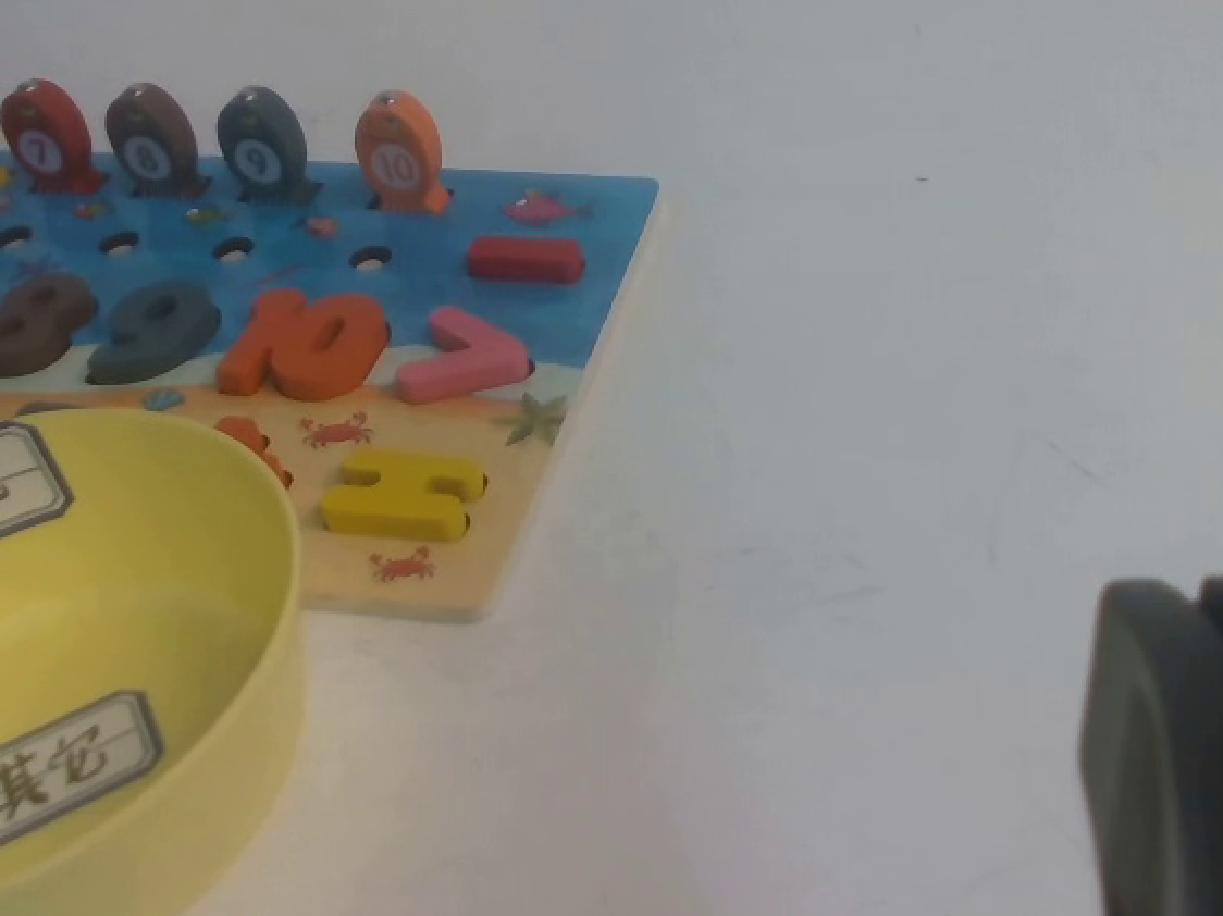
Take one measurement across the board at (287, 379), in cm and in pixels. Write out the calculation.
True span ≈ 15.2 cm
Endpoints: (52, 362), (582, 402)
Span in the image = sqrt((582 - 52)^2 + (402 - 362)^2) = 532 px
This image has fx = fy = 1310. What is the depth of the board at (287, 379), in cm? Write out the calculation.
Depth = focal length * true span / span in the image = 1310 * 15.2 / 532 = 37.4 cm
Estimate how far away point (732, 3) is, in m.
0.53
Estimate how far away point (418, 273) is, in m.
0.39
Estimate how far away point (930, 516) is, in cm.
30.5
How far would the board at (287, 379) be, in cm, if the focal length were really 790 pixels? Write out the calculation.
Depth = focal length * true span / span in the image = 790 * 15.2 / 532 = 22.6 cm
